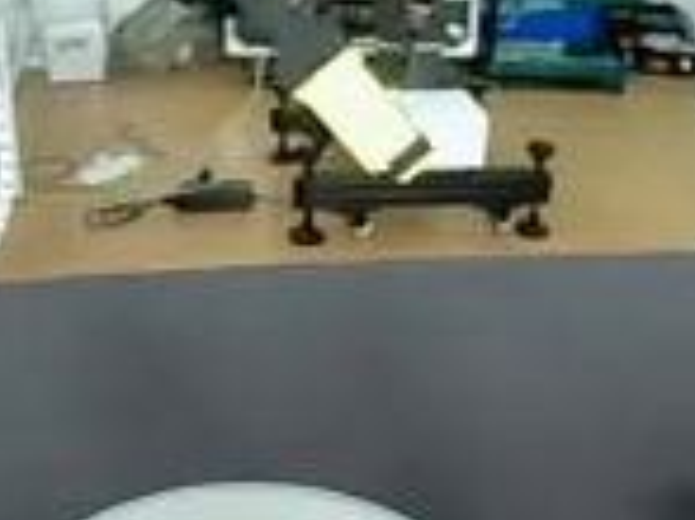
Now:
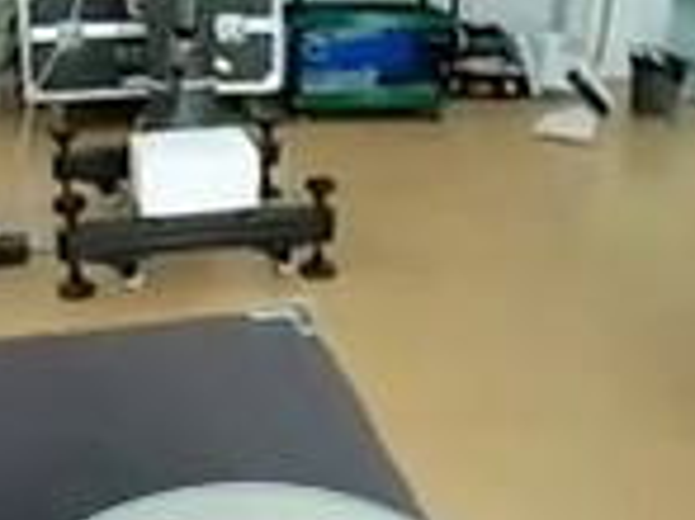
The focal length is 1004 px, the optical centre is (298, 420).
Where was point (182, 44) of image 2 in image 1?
[418, 9]
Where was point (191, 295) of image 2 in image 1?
[414, 247]
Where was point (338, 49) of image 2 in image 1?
[526, 19]
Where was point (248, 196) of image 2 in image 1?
[473, 156]
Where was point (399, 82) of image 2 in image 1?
[584, 54]
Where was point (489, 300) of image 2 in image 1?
hidden
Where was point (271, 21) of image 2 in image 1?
out of view
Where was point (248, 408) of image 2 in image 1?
out of view
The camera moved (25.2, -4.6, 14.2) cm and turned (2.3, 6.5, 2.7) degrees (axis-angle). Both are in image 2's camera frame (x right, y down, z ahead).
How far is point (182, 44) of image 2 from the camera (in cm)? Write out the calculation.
In image 1: (418, 9)
Lens distortion: too large to triangulate
Depth ≈ 224.9 cm
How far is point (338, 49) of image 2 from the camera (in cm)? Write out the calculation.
In image 1: (526, 19)
Lens distortion: too large to triangulate
Depth ≈ 365.6 cm
